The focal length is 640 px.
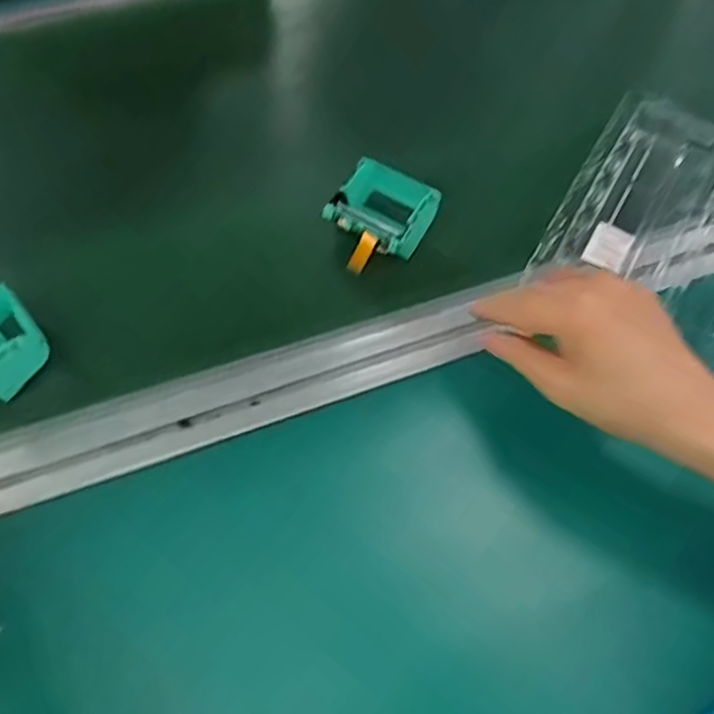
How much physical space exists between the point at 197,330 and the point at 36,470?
1.070ft

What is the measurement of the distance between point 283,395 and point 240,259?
29.4 centimetres

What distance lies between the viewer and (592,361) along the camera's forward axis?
0.342 metres

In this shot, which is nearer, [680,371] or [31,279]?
[680,371]

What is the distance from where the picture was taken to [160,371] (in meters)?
0.748

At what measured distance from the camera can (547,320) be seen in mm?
355

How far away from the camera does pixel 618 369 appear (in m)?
0.337

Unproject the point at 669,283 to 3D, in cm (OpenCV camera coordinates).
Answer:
(24.7, -5.9, 50.9)

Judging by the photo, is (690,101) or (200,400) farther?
(690,101)

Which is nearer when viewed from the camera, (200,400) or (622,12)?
(200,400)

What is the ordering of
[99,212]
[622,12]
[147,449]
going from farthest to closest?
[622,12] > [99,212] > [147,449]

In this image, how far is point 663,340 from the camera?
330mm

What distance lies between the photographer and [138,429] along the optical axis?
0.453 meters

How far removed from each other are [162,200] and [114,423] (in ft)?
1.074

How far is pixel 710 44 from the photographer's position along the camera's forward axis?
79.4cm

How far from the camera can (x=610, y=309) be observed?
0.337 metres

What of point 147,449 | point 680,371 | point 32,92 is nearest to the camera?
point 680,371

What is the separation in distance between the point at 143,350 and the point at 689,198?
576 mm

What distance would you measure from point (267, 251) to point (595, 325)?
44.1cm

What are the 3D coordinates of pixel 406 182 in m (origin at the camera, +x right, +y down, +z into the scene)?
(0.039, -0.138, 0.506)

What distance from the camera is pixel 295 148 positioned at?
2.220ft

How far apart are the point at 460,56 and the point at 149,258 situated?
0.433 m

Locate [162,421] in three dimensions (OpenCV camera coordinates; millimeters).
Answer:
(-138, 46, 456)
